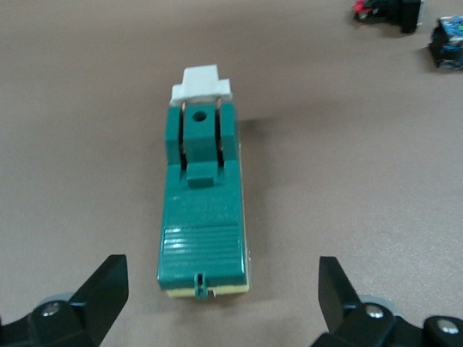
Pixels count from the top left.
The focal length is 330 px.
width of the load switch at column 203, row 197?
4.4 cm

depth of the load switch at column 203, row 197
18.6 cm

